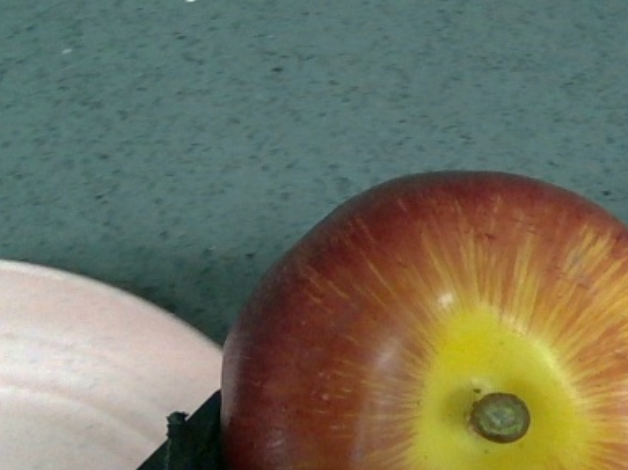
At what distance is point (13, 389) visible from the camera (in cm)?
19.2

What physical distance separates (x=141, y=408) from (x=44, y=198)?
83 millimetres

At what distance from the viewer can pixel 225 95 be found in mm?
255

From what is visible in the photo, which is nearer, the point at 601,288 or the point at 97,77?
the point at 601,288

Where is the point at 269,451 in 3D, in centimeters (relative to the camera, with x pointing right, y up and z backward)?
(-0.5, -2.6, -7.8)

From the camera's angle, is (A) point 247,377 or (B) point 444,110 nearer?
(A) point 247,377

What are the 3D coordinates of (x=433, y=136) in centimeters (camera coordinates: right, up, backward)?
(4.7, 3.9, -25.8)

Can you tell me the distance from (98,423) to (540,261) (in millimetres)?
151

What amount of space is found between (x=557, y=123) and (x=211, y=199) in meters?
0.145

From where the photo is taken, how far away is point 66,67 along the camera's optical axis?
0.828 ft

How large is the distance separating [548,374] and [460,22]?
9.48 inches

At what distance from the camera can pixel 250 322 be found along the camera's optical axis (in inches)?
3.44

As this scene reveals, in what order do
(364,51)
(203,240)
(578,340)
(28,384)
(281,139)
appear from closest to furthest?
(578,340) < (28,384) < (203,240) < (281,139) < (364,51)

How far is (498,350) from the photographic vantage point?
7.5cm

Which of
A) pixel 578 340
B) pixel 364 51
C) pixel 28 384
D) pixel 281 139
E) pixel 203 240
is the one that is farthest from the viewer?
pixel 364 51

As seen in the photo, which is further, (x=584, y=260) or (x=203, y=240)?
(x=203, y=240)

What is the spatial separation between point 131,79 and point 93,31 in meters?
0.025

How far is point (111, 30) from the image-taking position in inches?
10.32

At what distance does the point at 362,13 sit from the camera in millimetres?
281

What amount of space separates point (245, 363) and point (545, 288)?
39 millimetres

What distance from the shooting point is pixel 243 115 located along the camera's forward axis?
0.826ft

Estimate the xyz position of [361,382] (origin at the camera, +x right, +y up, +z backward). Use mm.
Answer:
(6, -17, -75)

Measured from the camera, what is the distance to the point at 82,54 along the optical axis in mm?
256
